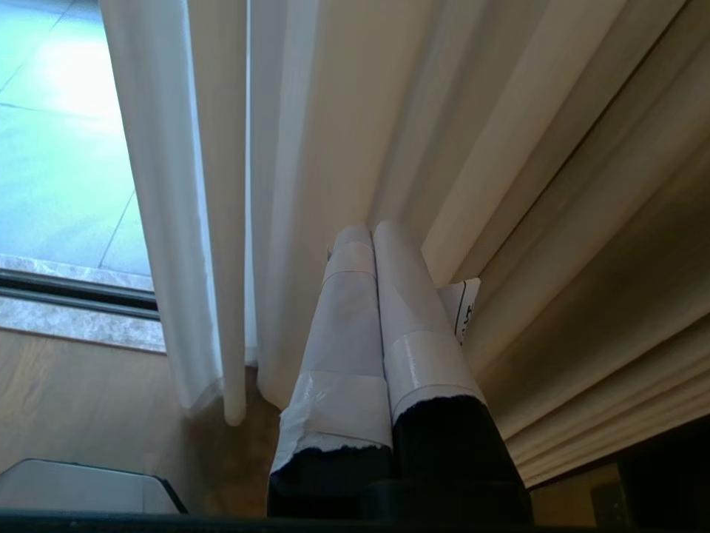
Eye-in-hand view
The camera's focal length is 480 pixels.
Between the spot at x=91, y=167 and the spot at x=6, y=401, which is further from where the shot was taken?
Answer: The spot at x=91, y=167
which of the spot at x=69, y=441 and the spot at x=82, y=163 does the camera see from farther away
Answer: The spot at x=82, y=163
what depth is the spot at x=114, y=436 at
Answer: Roughly 107.6 cm
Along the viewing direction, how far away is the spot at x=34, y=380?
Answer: Roughly 109.3 cm
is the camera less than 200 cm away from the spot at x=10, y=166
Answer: Yes
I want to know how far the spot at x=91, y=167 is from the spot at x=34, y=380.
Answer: Roughly 66.9 cm
